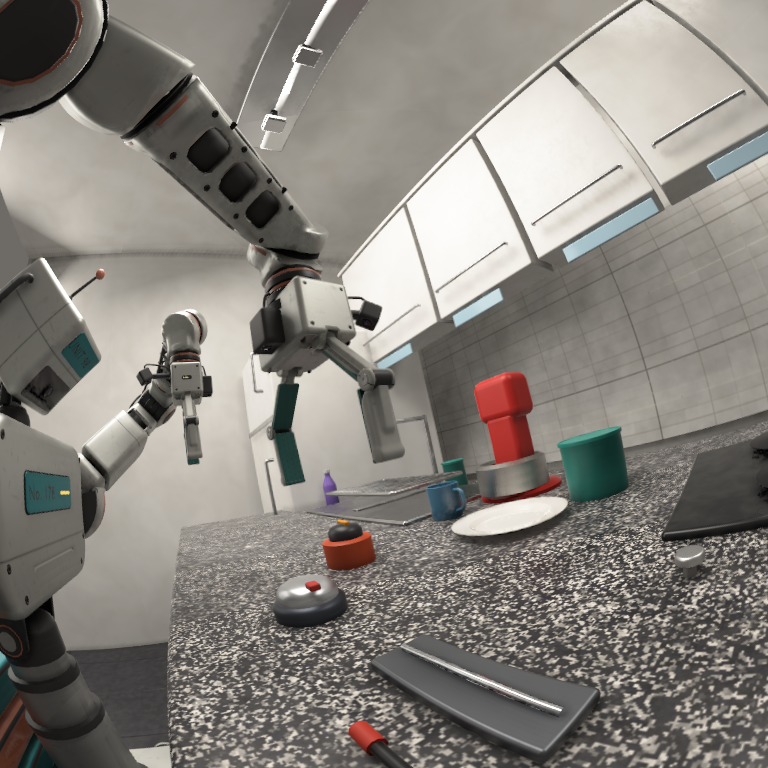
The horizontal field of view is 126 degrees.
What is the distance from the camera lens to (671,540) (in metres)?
0.312

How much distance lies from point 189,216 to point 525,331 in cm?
257.8

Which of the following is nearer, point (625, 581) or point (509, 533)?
point (625, 581)

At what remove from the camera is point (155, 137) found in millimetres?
159

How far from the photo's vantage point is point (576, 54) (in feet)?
2.665

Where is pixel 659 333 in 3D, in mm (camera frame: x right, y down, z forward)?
(1356, -249, 1332)

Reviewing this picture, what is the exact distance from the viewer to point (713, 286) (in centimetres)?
105.7

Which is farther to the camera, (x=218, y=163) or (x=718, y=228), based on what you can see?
(x=718, y=228)

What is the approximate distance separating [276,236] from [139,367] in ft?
8.363

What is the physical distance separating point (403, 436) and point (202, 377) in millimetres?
1683

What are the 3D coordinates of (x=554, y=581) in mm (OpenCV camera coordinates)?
(214, 248, 354)

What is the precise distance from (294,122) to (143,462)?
96.04 inches

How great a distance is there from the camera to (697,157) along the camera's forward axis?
1.978 feet

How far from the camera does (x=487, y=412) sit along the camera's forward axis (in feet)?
3.420

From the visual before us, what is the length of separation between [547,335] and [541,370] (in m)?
0.214

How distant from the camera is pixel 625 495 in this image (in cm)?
58.4

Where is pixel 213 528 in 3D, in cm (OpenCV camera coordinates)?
(-79.8, 67.6, 140.3)

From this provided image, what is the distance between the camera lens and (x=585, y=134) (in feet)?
3.003

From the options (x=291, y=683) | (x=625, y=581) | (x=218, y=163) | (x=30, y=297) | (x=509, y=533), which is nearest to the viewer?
(x=218, y=163)

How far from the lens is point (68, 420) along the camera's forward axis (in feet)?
5.818

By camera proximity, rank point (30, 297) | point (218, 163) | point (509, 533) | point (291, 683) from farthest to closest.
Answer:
point (509, 533) > point (30, 297) > point (291, 683) > point (218, 163)

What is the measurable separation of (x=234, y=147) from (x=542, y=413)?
6.853ft

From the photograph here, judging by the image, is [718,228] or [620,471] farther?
[718,228]
